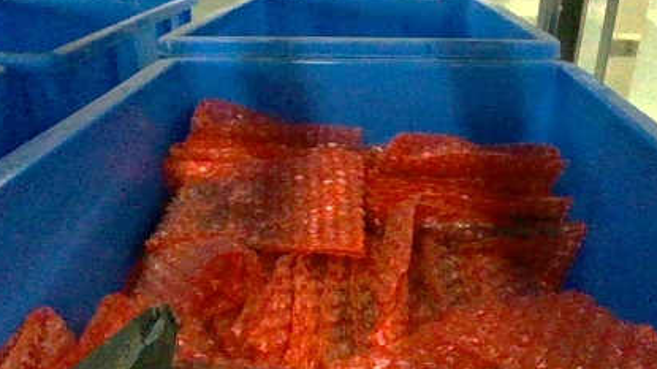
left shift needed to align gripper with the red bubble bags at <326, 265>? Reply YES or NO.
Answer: YES
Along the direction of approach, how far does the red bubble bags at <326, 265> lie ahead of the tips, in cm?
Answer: Looks like 23.1cm.
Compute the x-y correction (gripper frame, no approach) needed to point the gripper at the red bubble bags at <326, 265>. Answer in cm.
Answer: It's 3.7cm left and 16.7cm down in the gripper's frame.
